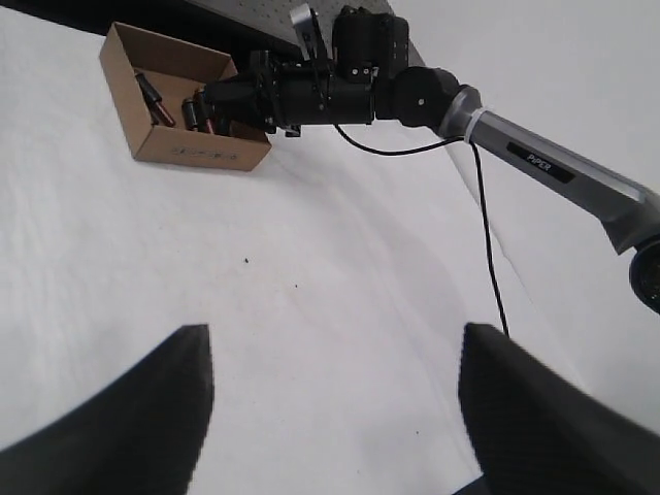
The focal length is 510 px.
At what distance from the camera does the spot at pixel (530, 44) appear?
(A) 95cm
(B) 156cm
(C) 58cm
(A) 95cm
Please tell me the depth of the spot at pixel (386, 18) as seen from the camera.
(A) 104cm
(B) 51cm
(B) 51cm
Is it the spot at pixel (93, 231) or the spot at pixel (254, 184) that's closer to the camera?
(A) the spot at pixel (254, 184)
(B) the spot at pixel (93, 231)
(B) the spot at pixel (93, 231)
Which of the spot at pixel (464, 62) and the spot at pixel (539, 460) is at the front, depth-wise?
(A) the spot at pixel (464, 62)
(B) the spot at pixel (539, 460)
(B) the spot at pixel (539, 460)
